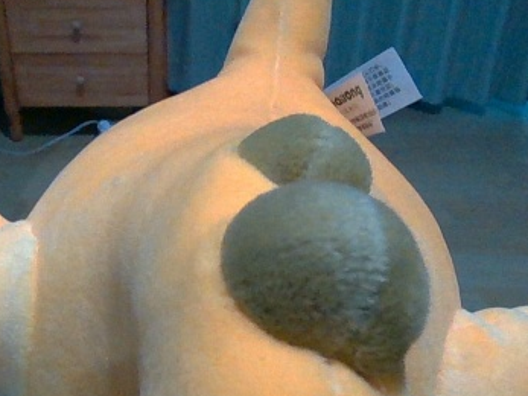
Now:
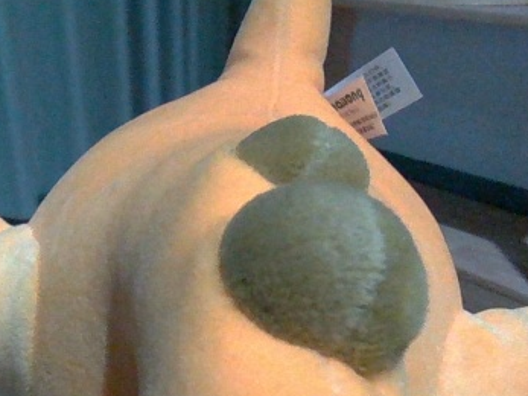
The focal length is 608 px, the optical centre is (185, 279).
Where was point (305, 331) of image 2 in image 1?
moved
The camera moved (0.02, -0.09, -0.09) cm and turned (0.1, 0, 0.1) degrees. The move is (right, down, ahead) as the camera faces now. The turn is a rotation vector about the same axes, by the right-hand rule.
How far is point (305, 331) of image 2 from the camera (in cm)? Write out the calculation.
Match in image 1: it moved, so can't triangulate
Depth ≈ 6.4 cm
